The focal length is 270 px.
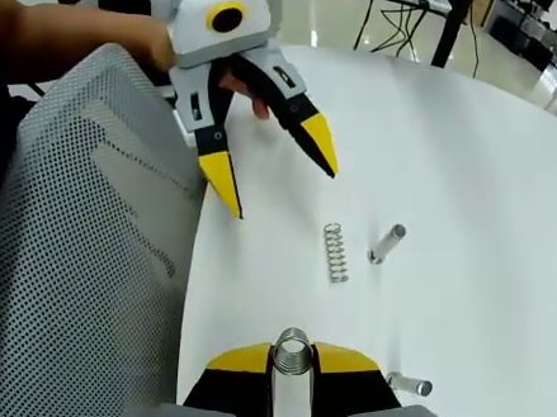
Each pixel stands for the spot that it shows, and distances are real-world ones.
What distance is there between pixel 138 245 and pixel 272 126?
0.205m

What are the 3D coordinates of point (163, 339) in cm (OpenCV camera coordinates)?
(-11.3, 12.4, 22.0)

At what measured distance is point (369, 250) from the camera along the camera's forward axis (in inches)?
9.27

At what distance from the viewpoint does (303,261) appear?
0.232 meters

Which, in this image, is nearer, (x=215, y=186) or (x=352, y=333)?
(x=215, y=186)

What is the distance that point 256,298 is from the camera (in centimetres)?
21.6

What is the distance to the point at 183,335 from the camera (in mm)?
201

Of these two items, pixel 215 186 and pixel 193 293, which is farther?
pixel 193 293

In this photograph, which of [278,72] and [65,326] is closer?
[65,326]

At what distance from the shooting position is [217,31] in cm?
15.3

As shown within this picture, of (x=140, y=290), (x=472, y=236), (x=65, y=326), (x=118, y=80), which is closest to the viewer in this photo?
(x=65, y=326)

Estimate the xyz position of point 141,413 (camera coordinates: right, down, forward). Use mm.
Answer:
(-120, 173, 158)

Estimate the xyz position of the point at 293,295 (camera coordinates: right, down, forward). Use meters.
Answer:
(0.013, 0.073, 0.216)

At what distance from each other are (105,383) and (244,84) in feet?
0.918

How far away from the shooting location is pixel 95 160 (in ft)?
0.577

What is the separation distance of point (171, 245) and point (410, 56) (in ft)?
2.813

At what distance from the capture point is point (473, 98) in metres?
0.377

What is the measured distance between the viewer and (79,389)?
0.118 m

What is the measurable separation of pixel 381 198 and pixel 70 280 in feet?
0.943

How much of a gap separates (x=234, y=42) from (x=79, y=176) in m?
0.153

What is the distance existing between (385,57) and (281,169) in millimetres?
344

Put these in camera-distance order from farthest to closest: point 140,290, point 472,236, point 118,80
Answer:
point 472,236 → point 140,290 → point 118,80

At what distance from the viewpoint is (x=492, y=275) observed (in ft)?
0.704
